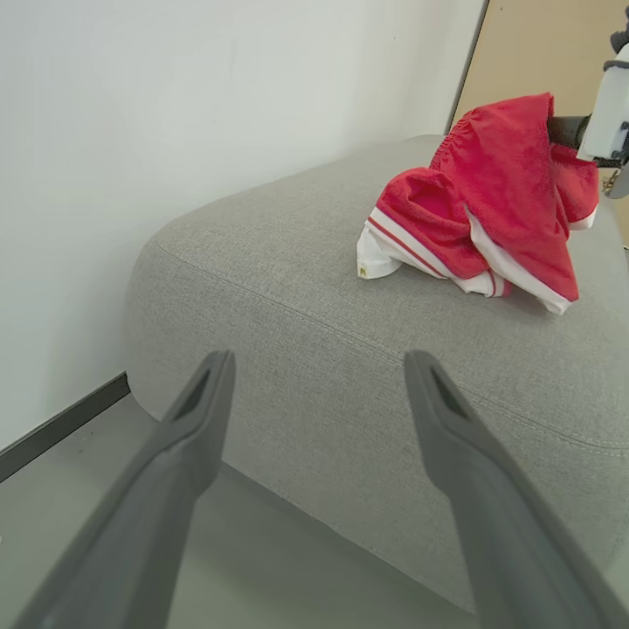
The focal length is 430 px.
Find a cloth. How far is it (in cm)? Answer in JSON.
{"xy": [473, 217], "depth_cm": 34.9}
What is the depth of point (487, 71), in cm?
147.7
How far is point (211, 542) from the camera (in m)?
0.511
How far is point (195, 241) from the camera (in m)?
0.433
